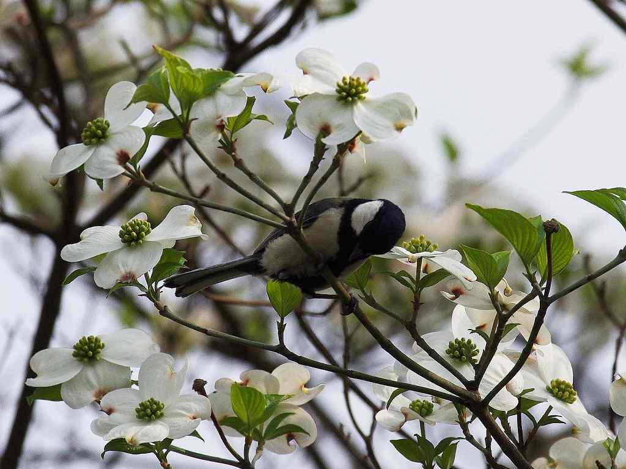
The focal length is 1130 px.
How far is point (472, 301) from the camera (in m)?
0.47
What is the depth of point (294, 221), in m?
0.45
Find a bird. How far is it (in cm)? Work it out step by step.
Pixel: (324, 235)
Opposite edges: (164, 285), (403, 216)
Apparent size = √((403 − 164)² + (285 − 216)²) = 249 px
Real size ≈ 14.1 cm
Distance = focal length × real size / apparent size = 1130 × 14.1 / 249 = 64.0 cm
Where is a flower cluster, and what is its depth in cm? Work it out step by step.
Pixel: (287, 405)
Opposite edges: (213, 392), (314, 421)
Apparent size = √((314 − 213)² + (421 − 392)²) = 105 px
Real size ≈ 4.5 cm
Distance = focal length × real size / apparent size = 1130 × 4.5 / 105 = 48.4 cm
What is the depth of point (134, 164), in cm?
45.4
